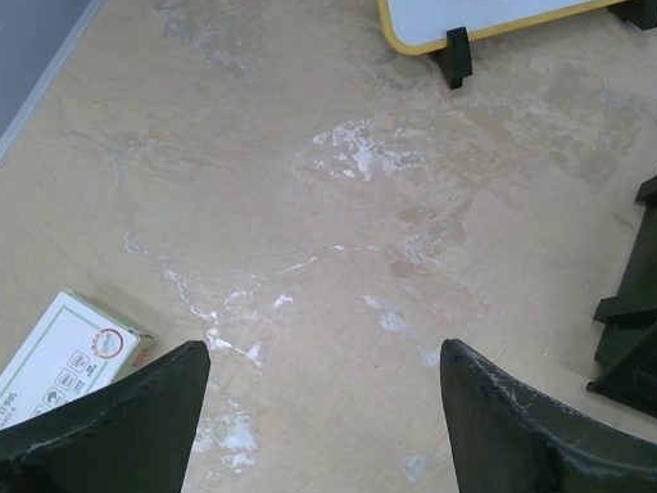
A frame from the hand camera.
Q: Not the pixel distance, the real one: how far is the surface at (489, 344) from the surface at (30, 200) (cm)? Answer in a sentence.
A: The 3D distance between the surface at (489, 344) and the surface at (30, 200) comes to 32 centimeters.
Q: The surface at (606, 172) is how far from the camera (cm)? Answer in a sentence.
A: Seen from the camera, the surface at (606, 172) lies at a depth of 35 centimeters.
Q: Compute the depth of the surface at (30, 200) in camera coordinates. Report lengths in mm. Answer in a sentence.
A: From where the picture was taken, the surface at (30, 200) is about 346 millimeters away.
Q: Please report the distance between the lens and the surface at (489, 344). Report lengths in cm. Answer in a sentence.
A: The surface at (489, 344) is at a depth of 32 centimeters.
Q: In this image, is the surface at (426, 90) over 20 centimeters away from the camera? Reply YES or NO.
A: YES
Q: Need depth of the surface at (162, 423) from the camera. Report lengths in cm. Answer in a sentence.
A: The surface at (162, 423) sits 11 centimeters from the camera.
